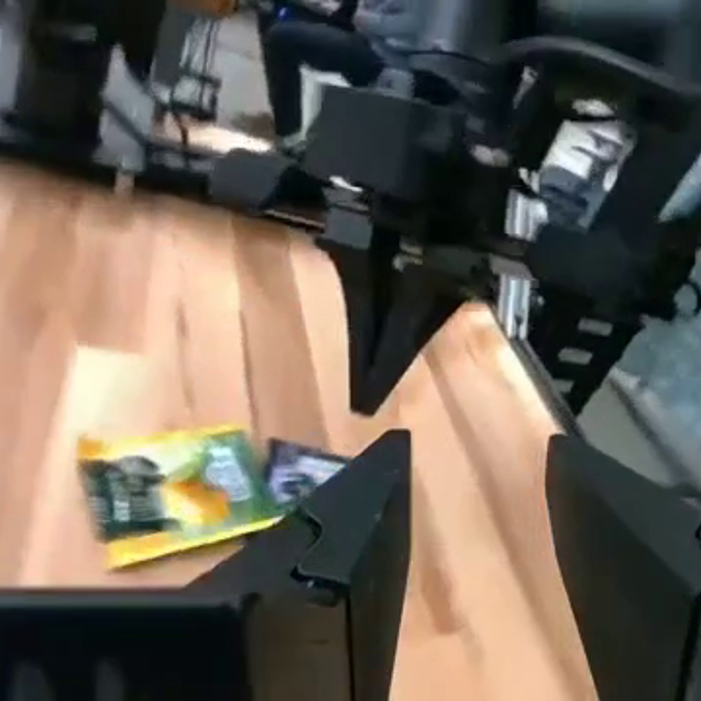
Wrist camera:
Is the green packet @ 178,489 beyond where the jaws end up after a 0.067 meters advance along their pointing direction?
yes
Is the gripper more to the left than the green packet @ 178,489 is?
no
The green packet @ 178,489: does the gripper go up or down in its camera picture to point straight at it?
down
